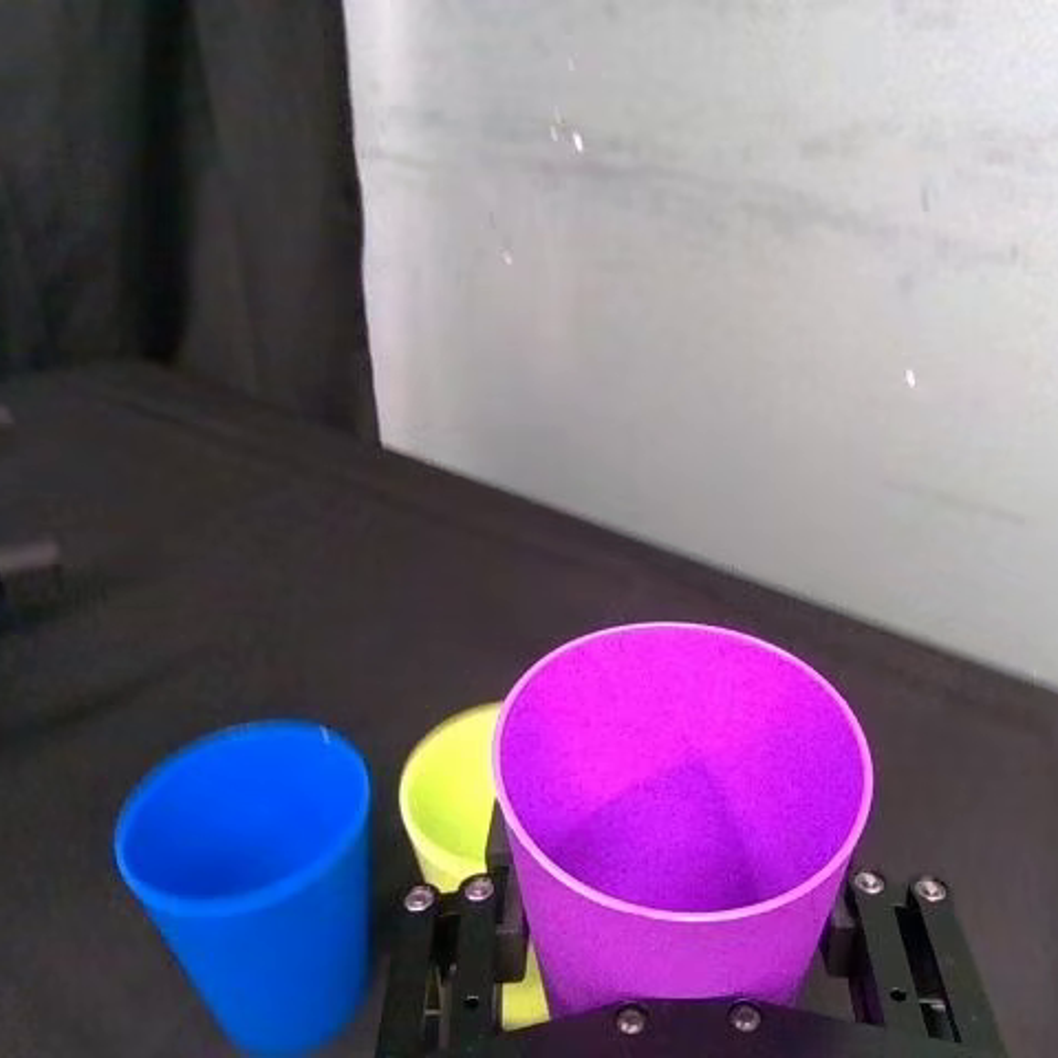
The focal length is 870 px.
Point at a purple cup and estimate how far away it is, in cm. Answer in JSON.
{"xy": [682, 772], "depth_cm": 17.3}
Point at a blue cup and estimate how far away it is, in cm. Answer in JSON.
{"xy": [241, 838], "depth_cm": 26.6}
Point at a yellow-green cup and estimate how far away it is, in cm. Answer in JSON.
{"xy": [448, 781], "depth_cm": 26.0}
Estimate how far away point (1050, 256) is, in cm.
56.3
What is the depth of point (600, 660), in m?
0.162
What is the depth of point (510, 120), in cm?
77.3
